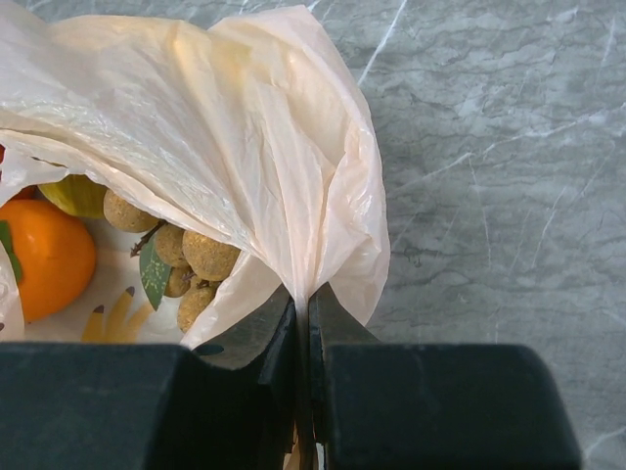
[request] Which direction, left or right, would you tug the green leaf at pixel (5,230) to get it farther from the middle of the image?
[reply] Left
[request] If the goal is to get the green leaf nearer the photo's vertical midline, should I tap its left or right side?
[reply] Left
